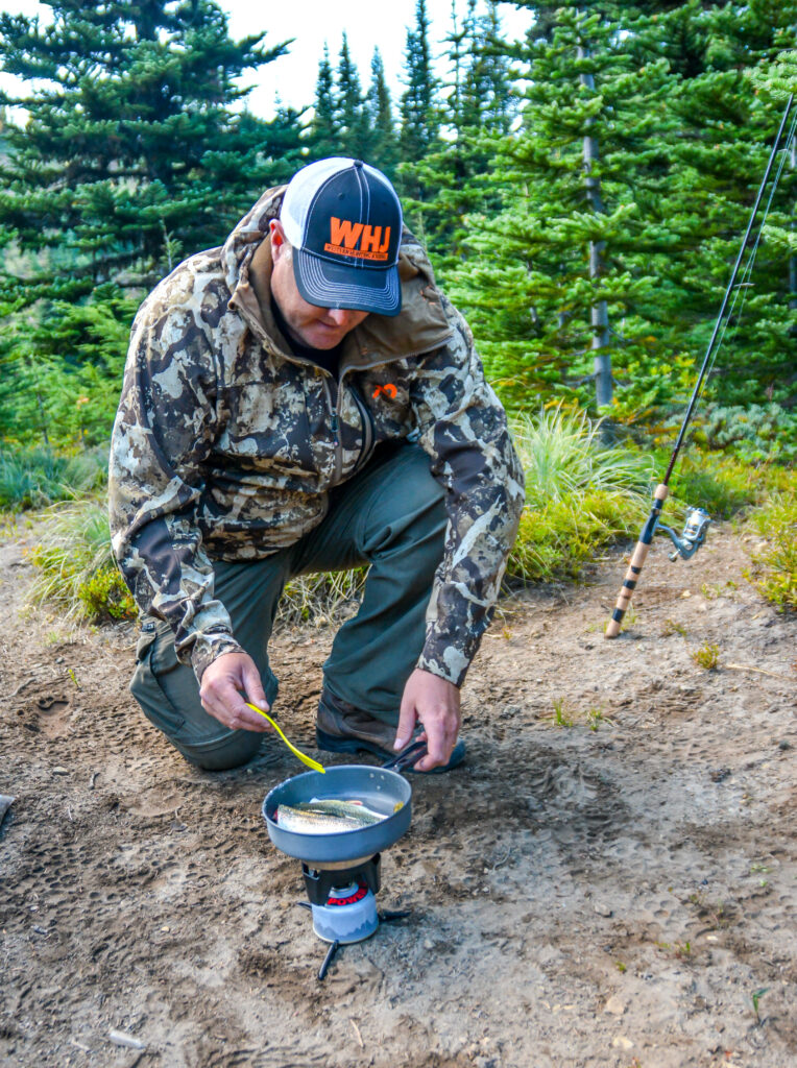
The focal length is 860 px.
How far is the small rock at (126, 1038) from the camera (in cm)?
167.6
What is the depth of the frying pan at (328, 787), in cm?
185.5
